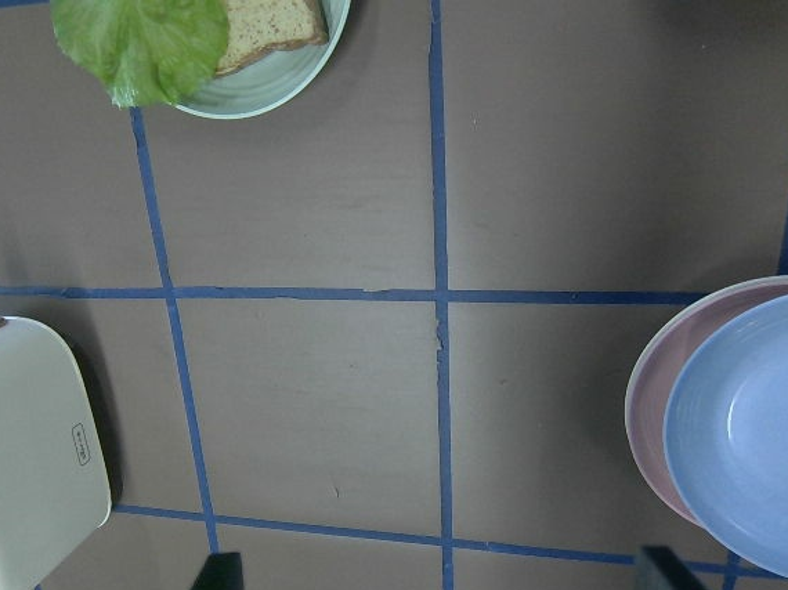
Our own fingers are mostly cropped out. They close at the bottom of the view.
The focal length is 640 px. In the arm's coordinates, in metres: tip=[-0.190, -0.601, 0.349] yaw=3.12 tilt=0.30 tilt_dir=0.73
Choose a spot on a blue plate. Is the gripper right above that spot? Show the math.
Blue plate: at (745, 406)
Spot straight below the gripper: (504, 268)
Gap right in the picture ≈ 0.180 m
Gap up in the picture ≈ -0.099 m
Picture right, in the arm's axes = (cos(yaw), sin(yaw)) = (cos(3.12), sin(3.12)) = (-1.000, 0.022)
Picture up, in the arm's axes = (-sin(yaw), cos(yaw)) = (-0.022, -1.000)
Move = gap right × picture right + gap up × picture up = 0.180 × (-1.000, 0.022) + (-0.099) × (-0.022, -1.000) = (-0.178, 0.103) m
Target = tip + move = (-0.190, -0.601) + (-0.178, 0.103) = (-0.368, -0.498) m
Length of the move = √((-0.178)² + 0.103²) = 0.206 m
Lined up (within 0.02 m)? 0.206 ≥ 0.02, so no
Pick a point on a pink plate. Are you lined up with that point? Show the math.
Pink plate: at (672, 346)
Spot straight below the gripper: (504, 268)
Gap right in the picture ≈ 0.121 m
Gap up in the picture ≈ -0.049 m
Picture right, in the arm's axes = (cos(yaw), sin(yaw)) = (cos(3.12), sin(3.12)) = (-1.000, 0.022)
Picture up, in the arm's axes = (-sin(yaw), cos(yaw)) = (-0.022, -1.000)
Move = gap right × picture right + gap up × picture up = 0.121 × (-1.000, 0.022) + (-0.049) × (-0.022, -1.000) = (-0.120, 0.052) m
Target = tip + move = (-0.190, -0.601) + (-0.120, 0.052) = (-0.310, -0.549) m
Length of the move = √((-0.120)² + 0.052²) = 0.131 m
Lined up (within 0.02 m)? 0.131 ≥ 0.02, so no
